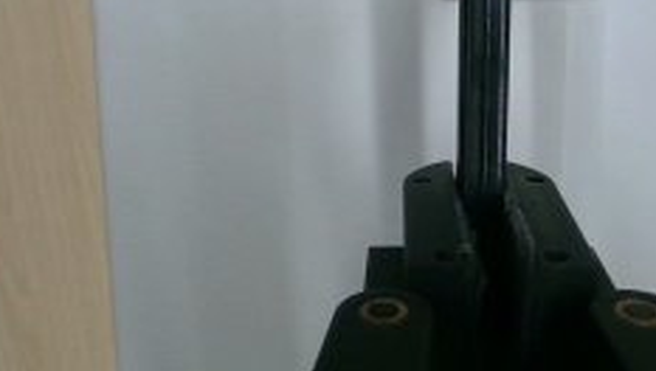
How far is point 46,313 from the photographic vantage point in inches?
15.75

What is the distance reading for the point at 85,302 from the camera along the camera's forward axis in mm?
392

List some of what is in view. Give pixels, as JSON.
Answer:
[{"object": "white lid", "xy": [246, 116]}]

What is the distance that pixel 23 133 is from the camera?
381mm

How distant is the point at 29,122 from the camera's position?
14.94 inches

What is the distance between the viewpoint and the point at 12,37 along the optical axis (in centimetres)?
37.2

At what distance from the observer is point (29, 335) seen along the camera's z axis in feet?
1.332
